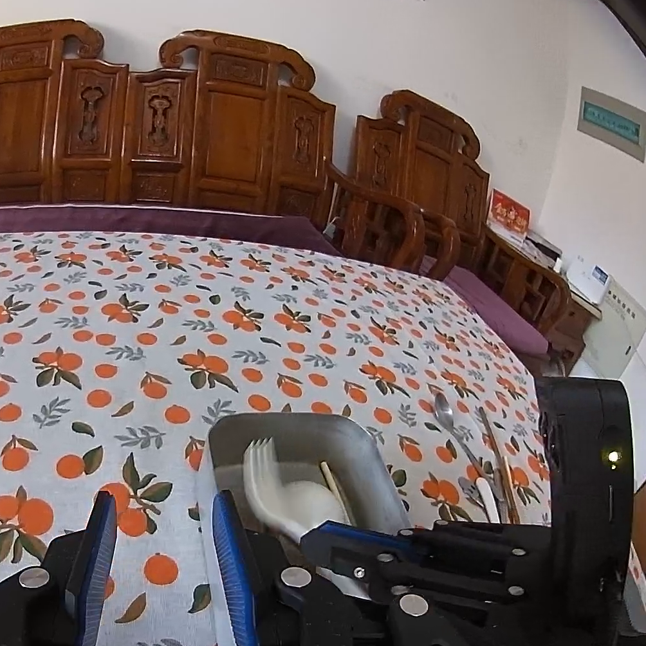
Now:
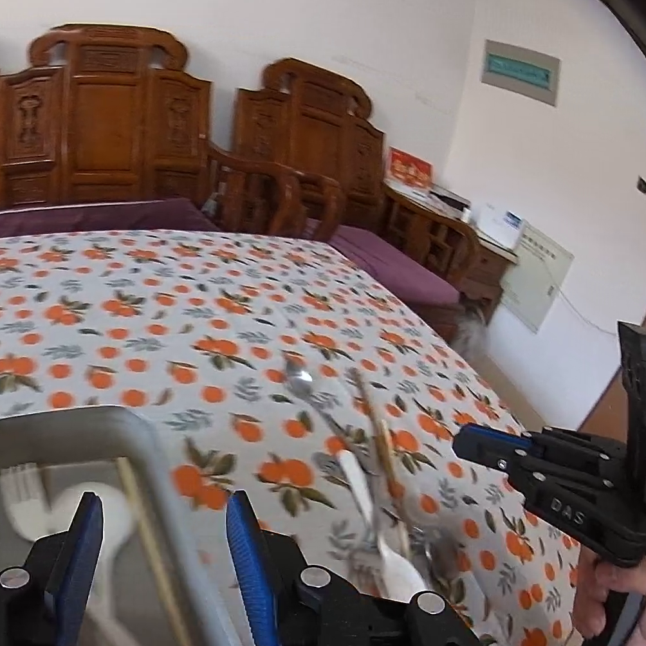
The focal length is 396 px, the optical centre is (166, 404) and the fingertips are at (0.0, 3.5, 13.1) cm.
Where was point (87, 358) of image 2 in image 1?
[274, 366]
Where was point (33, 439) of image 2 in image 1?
[263, 437]
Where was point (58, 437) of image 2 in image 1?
[283, 438]
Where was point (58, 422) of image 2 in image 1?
[286, 423]
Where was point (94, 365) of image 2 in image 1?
[281, 373]
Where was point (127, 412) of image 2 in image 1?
[346, 422]
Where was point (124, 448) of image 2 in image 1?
[330, 455]
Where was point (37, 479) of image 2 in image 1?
[274, 472]
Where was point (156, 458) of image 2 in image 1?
[375, 467]
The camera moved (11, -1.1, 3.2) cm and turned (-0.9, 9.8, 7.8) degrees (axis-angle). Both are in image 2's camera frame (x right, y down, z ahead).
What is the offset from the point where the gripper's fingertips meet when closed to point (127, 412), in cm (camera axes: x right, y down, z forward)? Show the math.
Same point in image 1: (346, 422)
Lens distortion: too large to triangulate
Depth: about 24.9 cm
Right of the camera = (x - centre x) * depth / focal length = (127 - 166) * 24.9 / 396 = -2.5 cm
Down from the camera = (y - centre y) * depth / focal length = (412 - 404) * 24.9 / 396 = 0.5 cm
Offset = (right, down, depth) - fingertips = (-2.5, 0.5, 24.9) - (0.0, 3.5, 13.1) = (-2.5, -3.0, 11.8) cm
Between the fingers? no
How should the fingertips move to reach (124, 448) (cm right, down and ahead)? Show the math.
Same point in image 1: (330, 455)
Lens distortion: too large to triangulate
Depth: about 27.1 cm
Right of the camera = (x - centre x) * depth / focal length = (124 - 166) * 27.1 / 396 = -2.9 cm
Down from the camera = (y - centre y) * depth / focal length = (448 - 404) * 27.1 / 396 = 3.0 cm
Offset = (right, down, depth) - fingertips = (-2.9, 3.0, 27.1) - (0.0, 3.5, 13.1) = (-2.9, -0.5, 14.0) cm
Between the fingers? no
